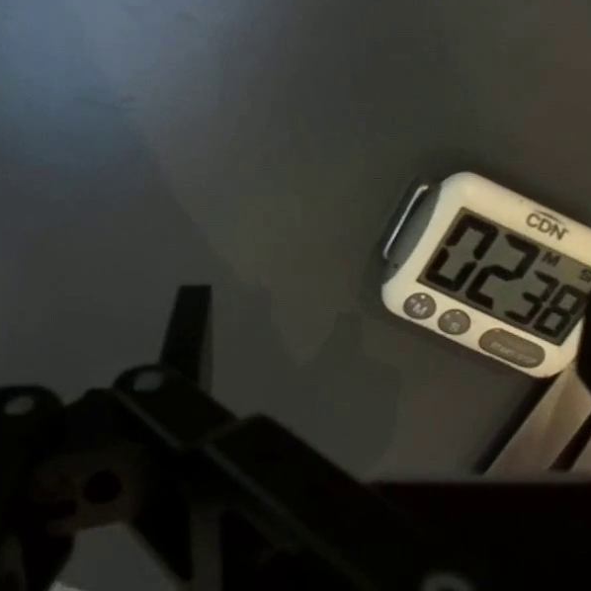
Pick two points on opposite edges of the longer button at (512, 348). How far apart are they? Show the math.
Actual size ≈ 2.6 cm
Edges: (481, 335), (542, 361)
Apparent size = √((542 - 481)² + (361 - 335)²) = 66 px
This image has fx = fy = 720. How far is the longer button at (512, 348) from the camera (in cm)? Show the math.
Distance from the camera = focal length · actual size / apparent size = 720 · 2.6 / 66 = 28.4 cm
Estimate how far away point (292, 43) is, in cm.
27.4
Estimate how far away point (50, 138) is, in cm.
29.5
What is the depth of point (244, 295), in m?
0.311
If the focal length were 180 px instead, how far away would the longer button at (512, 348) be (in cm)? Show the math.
Distance from the camera = focal length · actual size / apparent size = 180 · 2.6 / 66 = 7.1 cm
